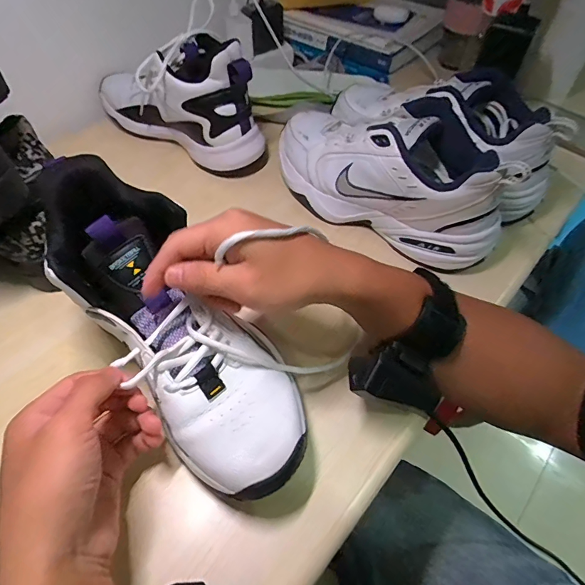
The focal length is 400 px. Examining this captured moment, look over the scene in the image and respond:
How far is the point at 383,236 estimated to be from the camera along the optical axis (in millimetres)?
445

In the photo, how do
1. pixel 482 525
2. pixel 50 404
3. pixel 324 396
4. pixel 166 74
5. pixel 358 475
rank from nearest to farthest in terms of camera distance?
1. pixel 50 404
2. pixel 358 475
3. pixel 324 396
4. pixel 166 74
5. pixel 482 525

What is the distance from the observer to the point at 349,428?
32.2 centimetres

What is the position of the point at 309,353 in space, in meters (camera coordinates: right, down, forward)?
(0.015, 0.055, 0.367)

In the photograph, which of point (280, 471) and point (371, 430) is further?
point (371, 430)

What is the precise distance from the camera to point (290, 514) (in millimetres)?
292

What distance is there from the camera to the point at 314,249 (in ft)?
0.872

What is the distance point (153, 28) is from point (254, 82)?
0.391 meters

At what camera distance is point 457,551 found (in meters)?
0.456

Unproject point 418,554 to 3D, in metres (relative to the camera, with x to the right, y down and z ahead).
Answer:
(0.142, 0.299, 0.468)

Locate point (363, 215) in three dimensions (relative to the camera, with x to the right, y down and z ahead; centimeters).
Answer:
(7.6, -8.2, 43.8)

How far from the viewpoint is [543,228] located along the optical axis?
0.457 metres

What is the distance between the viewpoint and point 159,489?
296 millimetres

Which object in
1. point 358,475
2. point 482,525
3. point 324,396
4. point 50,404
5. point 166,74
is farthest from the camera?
point 482,525

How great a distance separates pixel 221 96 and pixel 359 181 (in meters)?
0.185

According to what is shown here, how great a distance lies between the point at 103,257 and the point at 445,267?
1.037ft

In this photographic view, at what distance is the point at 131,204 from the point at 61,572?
0.792ft

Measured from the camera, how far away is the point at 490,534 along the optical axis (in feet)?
1.549

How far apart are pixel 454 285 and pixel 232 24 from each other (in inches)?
21.56

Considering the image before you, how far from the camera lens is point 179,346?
28.3 cm

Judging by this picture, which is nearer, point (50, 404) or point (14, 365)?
point (50, 404)

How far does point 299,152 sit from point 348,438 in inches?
12.51
